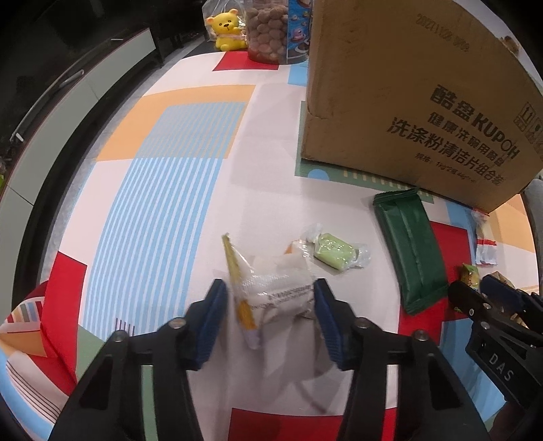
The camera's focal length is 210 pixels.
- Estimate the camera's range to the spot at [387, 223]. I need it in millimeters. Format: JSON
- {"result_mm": 134}
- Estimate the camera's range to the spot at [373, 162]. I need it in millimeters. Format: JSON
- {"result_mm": 138}
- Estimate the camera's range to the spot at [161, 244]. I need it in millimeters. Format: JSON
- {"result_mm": 140}
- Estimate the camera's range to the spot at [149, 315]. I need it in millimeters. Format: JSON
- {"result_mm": 120}
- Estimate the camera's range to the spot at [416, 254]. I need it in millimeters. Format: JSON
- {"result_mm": 124}
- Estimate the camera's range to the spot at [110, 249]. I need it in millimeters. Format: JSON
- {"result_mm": 138}
